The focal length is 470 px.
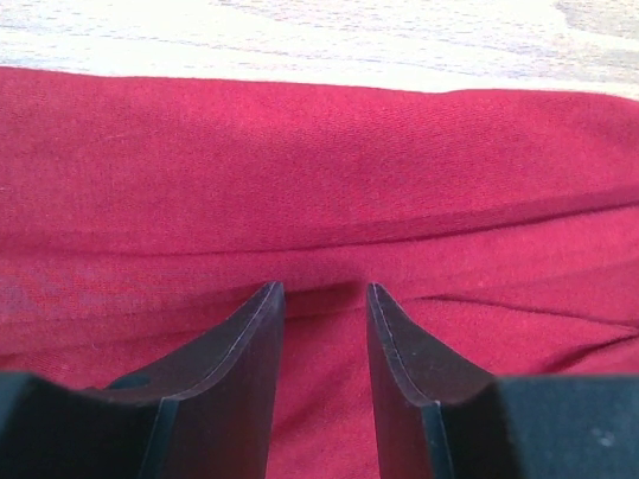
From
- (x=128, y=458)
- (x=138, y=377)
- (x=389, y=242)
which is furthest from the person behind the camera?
(x=389, y=242)

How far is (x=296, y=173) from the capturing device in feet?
0.52

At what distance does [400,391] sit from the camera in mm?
65

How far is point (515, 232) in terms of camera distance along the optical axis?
0.18m

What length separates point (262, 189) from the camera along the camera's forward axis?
15.7 cm

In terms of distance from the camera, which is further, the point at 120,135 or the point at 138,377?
the point at 120,135

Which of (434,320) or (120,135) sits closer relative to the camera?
(120,135)

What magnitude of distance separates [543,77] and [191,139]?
0.476 feet

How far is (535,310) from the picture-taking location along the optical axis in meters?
0.19

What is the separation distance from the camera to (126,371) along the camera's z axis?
161 millimetres

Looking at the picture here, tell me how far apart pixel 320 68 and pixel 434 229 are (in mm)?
74

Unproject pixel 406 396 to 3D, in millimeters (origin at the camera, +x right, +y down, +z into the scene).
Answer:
(12, 21, 61)

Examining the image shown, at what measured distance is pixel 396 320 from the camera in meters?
0.11

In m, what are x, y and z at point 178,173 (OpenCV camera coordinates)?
(-0.045, -0.021, 0.150)

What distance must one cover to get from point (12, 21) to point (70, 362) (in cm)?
11.0

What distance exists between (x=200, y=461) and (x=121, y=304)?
9.9 cm

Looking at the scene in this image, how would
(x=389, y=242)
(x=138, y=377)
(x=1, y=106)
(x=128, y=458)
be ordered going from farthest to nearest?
1. (x=389, y=242)
2. (x=1, y=106)
3. (x=138, y=377)
4. (x=128, y=458)

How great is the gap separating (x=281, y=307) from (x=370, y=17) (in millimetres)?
112

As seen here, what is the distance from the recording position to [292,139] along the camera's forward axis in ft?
0.51

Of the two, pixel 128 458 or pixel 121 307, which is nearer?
pixel 128 458

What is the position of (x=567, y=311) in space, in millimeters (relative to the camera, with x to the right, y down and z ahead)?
(107, 31, 195)

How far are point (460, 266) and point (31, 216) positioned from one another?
14.7 cm

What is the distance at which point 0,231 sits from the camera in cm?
14.4
